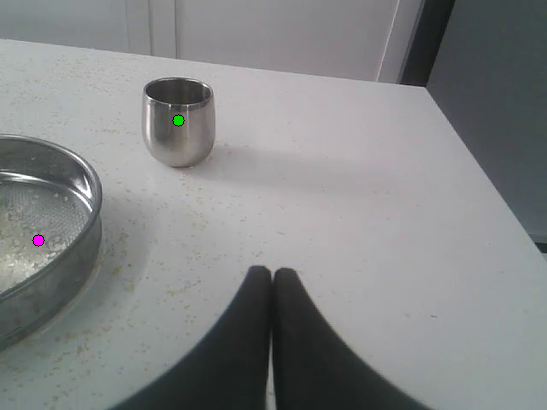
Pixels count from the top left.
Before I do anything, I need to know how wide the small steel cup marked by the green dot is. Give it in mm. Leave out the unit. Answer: 72
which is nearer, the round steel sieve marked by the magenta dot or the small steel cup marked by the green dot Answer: round steel sieve
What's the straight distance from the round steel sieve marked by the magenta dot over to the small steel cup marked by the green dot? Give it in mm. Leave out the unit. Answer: 160
